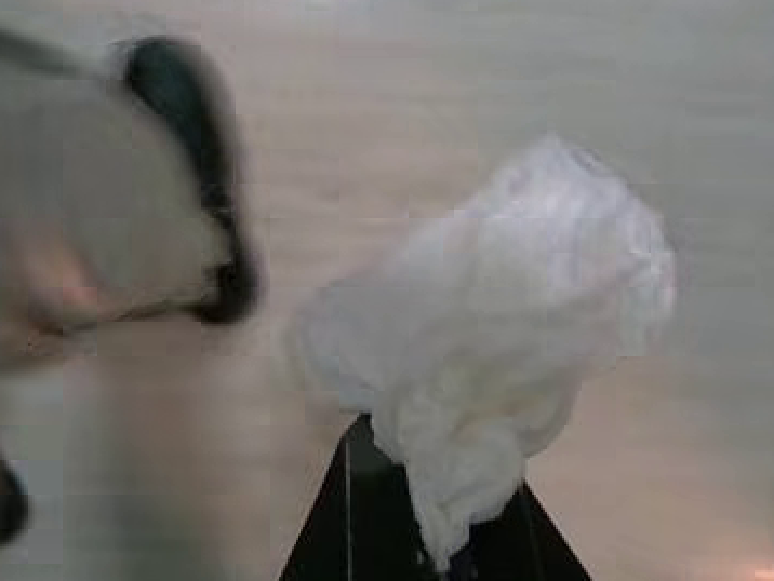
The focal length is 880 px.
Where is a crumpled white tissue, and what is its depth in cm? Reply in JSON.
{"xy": [491, 325], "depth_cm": 8.8}
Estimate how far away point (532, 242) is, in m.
0.093
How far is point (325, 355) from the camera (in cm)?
9.3
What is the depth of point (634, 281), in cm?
9.2
